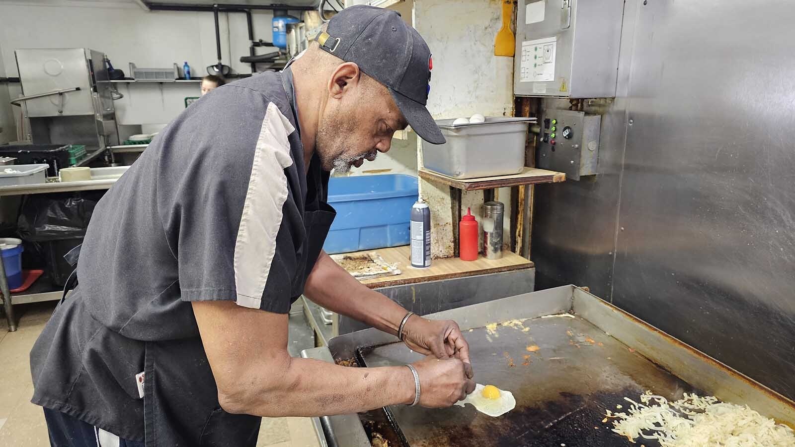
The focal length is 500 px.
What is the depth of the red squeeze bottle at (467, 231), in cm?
223.2
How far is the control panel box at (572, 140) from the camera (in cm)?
193.1
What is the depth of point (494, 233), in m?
2.225
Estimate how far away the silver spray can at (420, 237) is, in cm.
214.3
